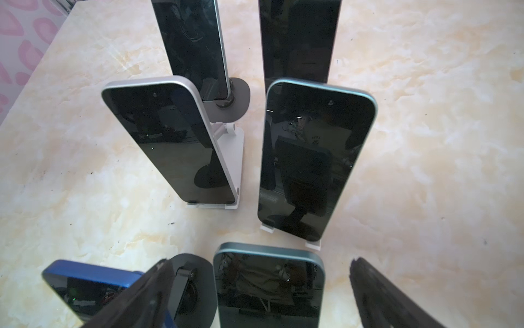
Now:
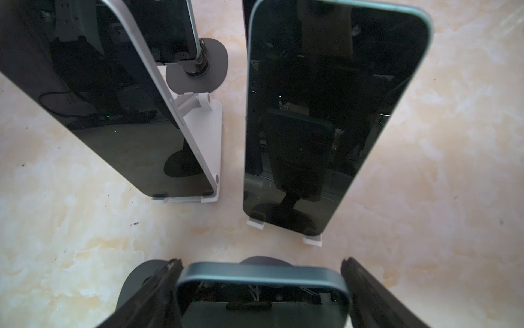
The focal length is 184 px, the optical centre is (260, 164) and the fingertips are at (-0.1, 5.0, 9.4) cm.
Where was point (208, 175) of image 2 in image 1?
[232, 187]
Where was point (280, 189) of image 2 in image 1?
[291, 204]
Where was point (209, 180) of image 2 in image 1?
[232, 191]
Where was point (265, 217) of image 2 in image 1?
[275, 223]
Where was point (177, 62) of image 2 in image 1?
[212, 100]
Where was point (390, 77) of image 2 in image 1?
[355, 130]
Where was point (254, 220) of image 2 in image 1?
[266, 226]
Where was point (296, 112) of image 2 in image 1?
[302, 142]
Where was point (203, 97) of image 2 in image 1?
[230, 126]
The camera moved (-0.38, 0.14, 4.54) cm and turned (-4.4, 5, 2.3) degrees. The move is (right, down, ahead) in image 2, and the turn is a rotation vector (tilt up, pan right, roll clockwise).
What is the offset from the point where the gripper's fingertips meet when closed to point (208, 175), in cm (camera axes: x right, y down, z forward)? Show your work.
Match in image 1: (232, 187)
Lens distortion: small
Without the rotation = (232, 187) rotated by (4.4, -5, -2.3) degrees = (216, 174)
Shift in x = 216 - 208 = 8 px, too small to triangulate
Depth ≈ 15.6 cm
Right of the camera = (x - centre x) × depth / focal length = (208 - 260) × 15.6 / 184 = -4.4 cm
Down from the camera = (y - centre y) × depth / focal length = (175 - 164) × 15.6 / 184 = 0.9 cm
From the fingertips = (right, down, depth) - fingertips = (-4.4, 0.9, 15.6) - (-0.1, 5.0, 9.4) = (-4.3, -4.1, 6.2) cm
Between the fingers? no
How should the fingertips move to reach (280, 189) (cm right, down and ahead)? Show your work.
Match in image 1: (291, 204)
Lens distortion: small
Without the rotation = (291, 204) rotated by (4.4, -5, -2.3) degrees = (276, 188)
Shift in x = 276 - 280 = -4 px, too small to triangulate
Depth ≈ 13.3 cm
Right of the camera = (x - centre x) × depth / focal length = (280 - 260) × 13.3 / 184 = 1.4 cm
Down from the camera = (y - centre y) × depth / focal length = (189 - 164) × 13.3 / 184 = 1.8 cm
From the fingertips = (right, down, depth) - fingertips = (1.4, 1.8, 13.3) - (-0.1, 5.0, 9.4) = (1.5, -3.2, 3.9) cm
Between the fingers? no
